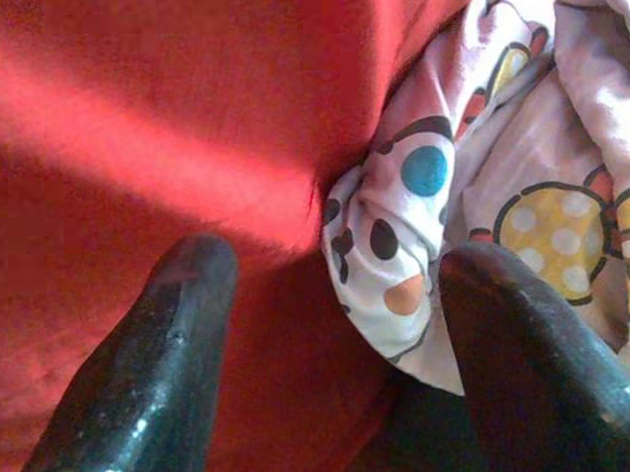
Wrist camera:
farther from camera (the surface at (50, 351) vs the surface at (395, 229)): surface at (395, 229)
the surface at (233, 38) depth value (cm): 16
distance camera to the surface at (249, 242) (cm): 22
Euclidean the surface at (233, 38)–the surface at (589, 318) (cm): 22
